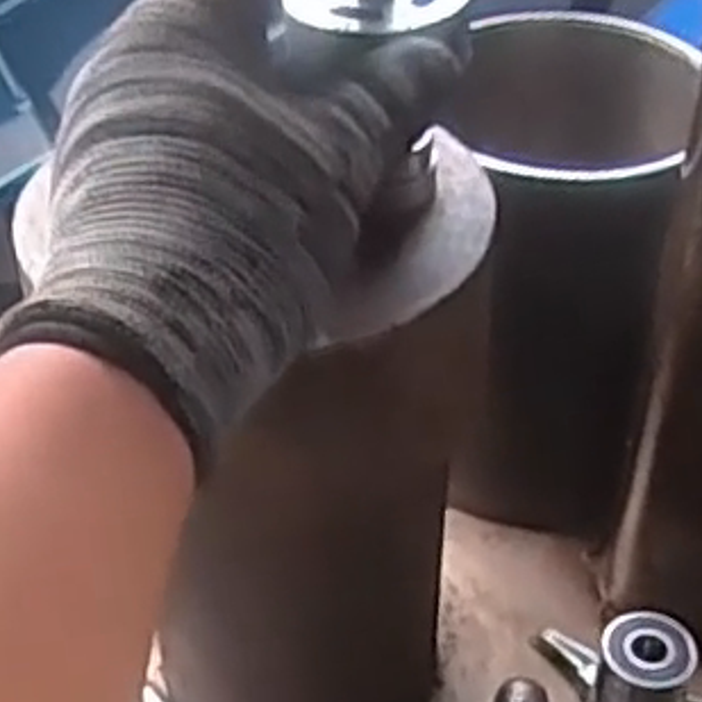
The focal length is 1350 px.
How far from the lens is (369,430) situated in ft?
1.316

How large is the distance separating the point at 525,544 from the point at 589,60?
0.710ft

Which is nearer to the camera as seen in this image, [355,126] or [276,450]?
[355,126]

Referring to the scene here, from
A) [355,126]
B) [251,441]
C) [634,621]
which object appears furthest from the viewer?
[634,621]

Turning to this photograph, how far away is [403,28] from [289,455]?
0.406 ft

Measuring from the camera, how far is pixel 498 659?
1.819 ft

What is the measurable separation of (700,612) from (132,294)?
1.127 feet

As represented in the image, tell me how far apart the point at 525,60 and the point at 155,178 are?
336mm

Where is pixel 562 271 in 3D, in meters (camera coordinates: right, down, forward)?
(0.087, -0.032, 0.563)

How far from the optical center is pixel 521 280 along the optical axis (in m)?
0.573

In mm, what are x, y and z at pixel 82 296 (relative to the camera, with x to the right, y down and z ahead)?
(-59, -12, 298)

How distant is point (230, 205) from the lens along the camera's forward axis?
12.34 inches

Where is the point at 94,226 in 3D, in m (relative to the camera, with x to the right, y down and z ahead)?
(-0.059, -0.029, 0.315)

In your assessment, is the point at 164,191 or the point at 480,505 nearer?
the point at 164,191

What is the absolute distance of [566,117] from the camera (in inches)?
24.58

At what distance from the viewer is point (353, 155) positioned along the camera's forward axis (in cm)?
33.5

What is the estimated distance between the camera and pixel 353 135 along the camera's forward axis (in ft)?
1.107

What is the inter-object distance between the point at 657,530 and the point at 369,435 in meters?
0.191

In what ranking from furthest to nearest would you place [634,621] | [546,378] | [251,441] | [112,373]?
[546,378]
[634,621]
[251,441]
[112,373]

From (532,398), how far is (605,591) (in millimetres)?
89

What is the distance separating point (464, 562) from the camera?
599mm

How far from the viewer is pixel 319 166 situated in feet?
1.064

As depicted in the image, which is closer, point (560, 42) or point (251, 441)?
point (251, 441)
